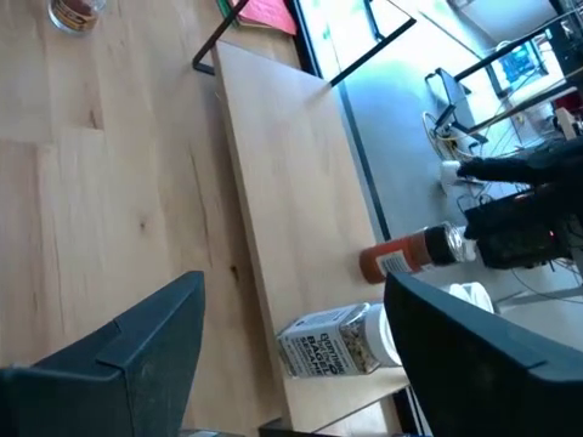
If the jar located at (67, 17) got shoved away from the lid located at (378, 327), would it move to the right from the camera's view?
=> No.
From the camera's spot, on which side of the lid should I tell someone to look for the jar, right or left?
=> Left.
Sweeping a ruler's edge top-to-bottom across the picture, which object does it meet first, the jar or the lid?
=> The jar.
